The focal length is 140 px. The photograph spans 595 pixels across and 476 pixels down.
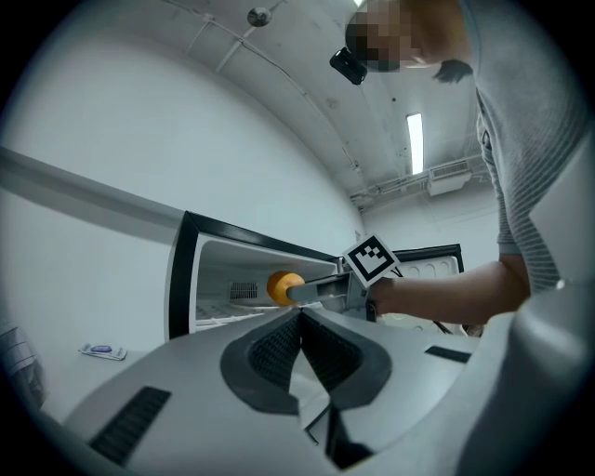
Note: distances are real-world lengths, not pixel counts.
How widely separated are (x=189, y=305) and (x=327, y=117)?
2.77 meters

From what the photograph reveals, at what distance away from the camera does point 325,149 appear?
7.499 feet

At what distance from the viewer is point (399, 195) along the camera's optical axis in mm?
3451

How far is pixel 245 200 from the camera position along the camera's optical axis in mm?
1085

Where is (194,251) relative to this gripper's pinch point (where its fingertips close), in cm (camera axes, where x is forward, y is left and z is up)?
(2.8, 12.6, 3.7)

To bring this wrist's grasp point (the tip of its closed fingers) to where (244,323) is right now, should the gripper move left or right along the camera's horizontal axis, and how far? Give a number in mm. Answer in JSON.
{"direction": "left", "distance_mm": 42}

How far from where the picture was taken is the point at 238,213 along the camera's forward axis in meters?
1.01

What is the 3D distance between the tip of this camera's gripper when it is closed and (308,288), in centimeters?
12.2

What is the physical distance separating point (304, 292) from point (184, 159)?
1.13 m

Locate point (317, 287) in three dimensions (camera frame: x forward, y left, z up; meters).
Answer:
(0.221, -0.030, -0.084)

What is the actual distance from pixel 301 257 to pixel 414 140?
263.6cm

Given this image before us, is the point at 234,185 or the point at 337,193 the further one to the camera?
the point at 337,193

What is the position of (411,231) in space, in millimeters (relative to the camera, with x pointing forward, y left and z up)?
(3060, -2908, 151)

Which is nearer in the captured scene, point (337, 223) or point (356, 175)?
point (337, 223)

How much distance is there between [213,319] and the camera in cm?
17.7

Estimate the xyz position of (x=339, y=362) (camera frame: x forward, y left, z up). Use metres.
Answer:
(0.060, -0.023, -0.069)

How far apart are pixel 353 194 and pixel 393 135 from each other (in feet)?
5.58

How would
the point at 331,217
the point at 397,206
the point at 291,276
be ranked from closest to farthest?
the point at 291,276
the point at 331,217
the point at 397,206

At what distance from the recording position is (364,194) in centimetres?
341.2

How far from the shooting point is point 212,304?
0.28 meters

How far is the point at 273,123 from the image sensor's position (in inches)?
64.37

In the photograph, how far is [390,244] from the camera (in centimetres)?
329.6

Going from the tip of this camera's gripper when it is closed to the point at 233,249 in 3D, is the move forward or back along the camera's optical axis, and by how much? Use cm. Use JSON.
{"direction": "forward", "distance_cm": 8.4}

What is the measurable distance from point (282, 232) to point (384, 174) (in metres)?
3.10

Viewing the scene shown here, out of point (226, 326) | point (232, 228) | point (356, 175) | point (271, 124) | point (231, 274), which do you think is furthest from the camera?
point (356, 175)

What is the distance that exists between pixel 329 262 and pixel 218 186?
3.161ft
